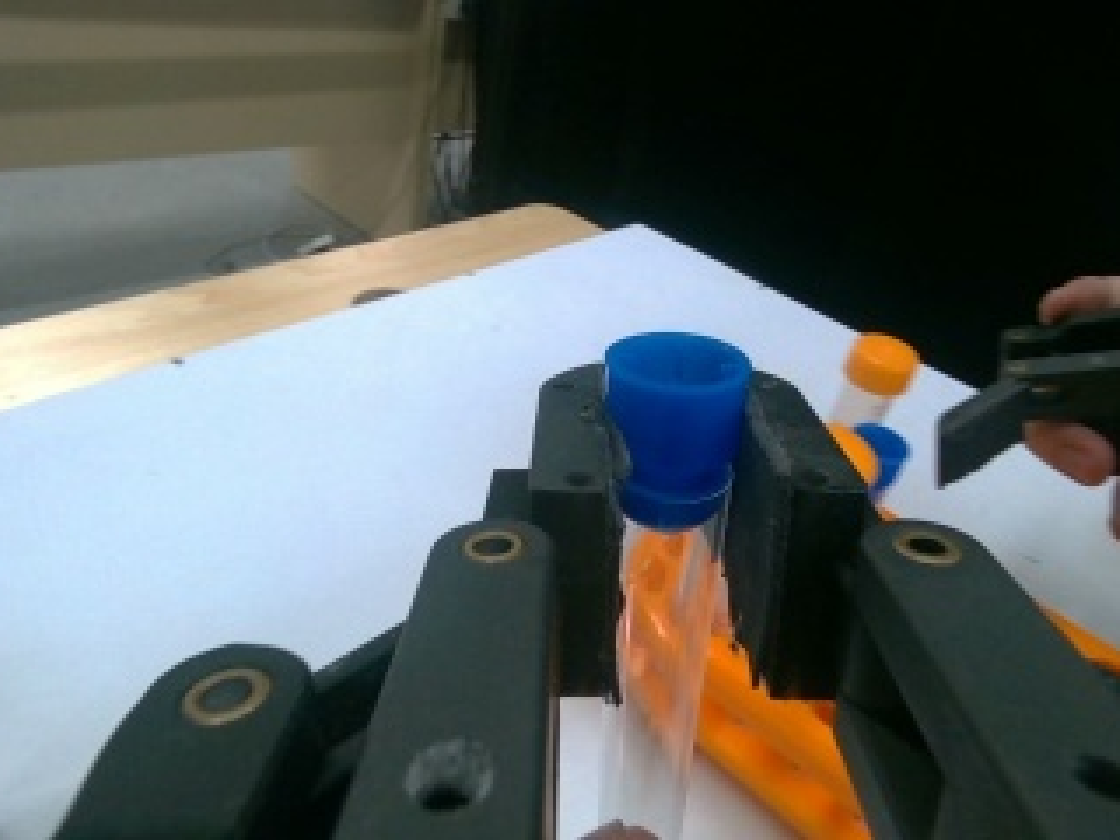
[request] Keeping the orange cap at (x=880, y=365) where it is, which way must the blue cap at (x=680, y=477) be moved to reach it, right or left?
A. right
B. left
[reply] A
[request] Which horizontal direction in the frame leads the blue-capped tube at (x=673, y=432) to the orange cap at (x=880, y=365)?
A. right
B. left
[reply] A
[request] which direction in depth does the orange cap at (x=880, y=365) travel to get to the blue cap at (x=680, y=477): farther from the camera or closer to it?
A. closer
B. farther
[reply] A
